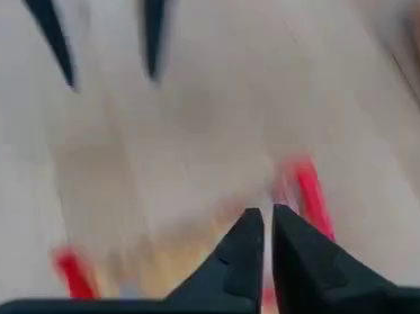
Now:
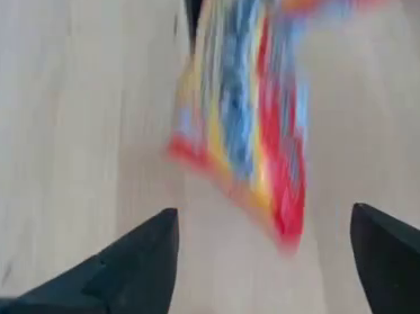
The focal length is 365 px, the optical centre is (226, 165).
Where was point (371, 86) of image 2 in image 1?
[300, 26]
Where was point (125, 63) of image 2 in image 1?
[36, 59]
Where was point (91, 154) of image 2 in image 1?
[20, 161]
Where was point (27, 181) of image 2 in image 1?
out of view
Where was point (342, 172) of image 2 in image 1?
[293, 115]
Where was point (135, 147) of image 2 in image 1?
[68, 143]
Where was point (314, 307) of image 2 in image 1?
hidden
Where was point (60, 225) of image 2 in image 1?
[1, 245]
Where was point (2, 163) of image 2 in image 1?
out of view
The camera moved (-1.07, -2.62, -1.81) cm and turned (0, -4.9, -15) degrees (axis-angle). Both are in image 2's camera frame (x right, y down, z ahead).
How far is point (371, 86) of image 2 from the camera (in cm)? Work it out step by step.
In image 1: (300, 26)
Lens distortion: small
Without the rotation = (300, 26) rotated by (0, 4.9, 15) degrees = (368, 51)
Shift in y = 51 - 86 = -35 px
Pixels from centre = 51 - 165 = -114 px
Depth = (focal length * move down - pixels from centre * move ahead) / shift = (365 * (-2.62) - (-114) * (-1.81)) / (-35) = (-956.3 - 206.34) / (-35) = -1162.64 / (-35) = 33.2 cm
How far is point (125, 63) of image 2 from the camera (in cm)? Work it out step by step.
In image 1: (36, 59)
Lens distortion: small
Without the rotation = (36, 59) rotated by (0, 4.9, 15) degrees = (106, 23)
Shift in y = 23 - 63 = -40 px
Pixels from centre = 23 - 165 = -142 px
Depth = (focal length * move down - pixels from centre * move ahead) / shift = (365 * (-2.62) - (-142) * (-1.81)) / (-40) = (-956.3 - 257.02) / (-40) = -1213.32 / (-40) = 30.3 cm
